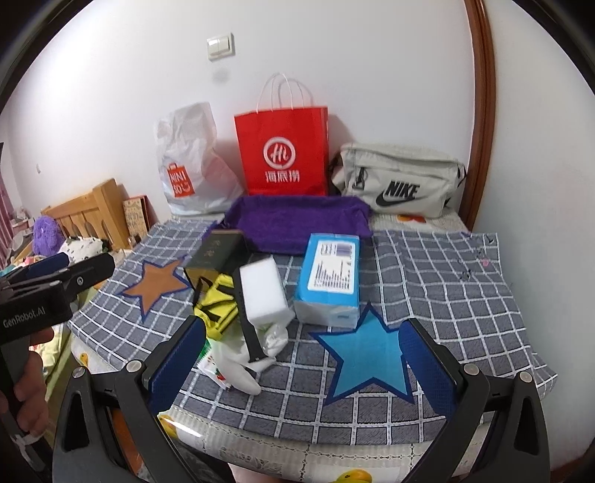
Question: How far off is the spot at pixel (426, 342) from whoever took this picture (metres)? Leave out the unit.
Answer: 0.078

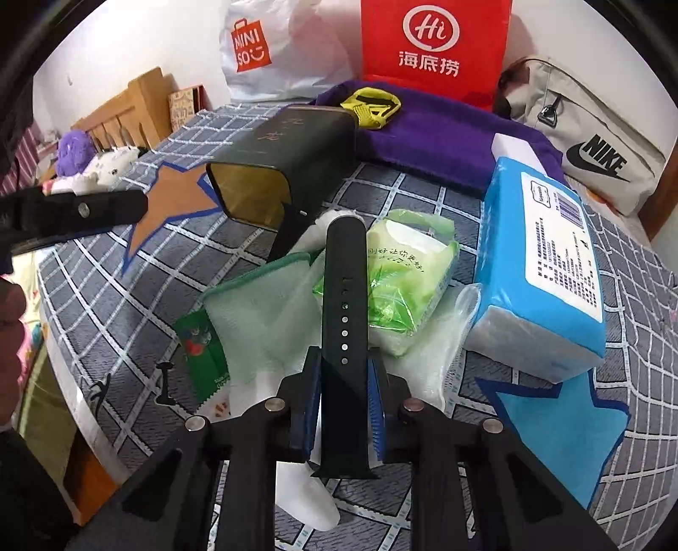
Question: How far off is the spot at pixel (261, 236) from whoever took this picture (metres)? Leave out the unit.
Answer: 0.195

